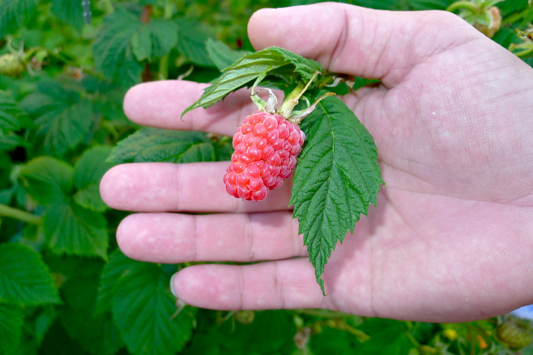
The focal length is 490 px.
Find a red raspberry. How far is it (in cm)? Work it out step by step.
Position in the image: (262, 155)
Opposite edges: (239, 197), (283, 117)
Size in the image = √((283 − 239)² + (197 − 117)²) = 91 px
Real size ≈ 3.0 cm
Depth = focal length × real size / size in the image = 490 × 3.0 / 91 = 16.2 cm
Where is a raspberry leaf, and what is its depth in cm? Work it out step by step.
Position in the image: (333, 178)
Opposite edges: (322, 291), (341, 101)
Size in the image = √((341 − 322)² + (291 − 101)²) = 191 px
Real size ≈ 6.8 cm
Depth = focal length × real size / size in the image = 490 × 6.8 / 191 = 17.4 cm
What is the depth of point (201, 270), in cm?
22.2
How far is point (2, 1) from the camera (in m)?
0.25
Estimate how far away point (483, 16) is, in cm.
21.4
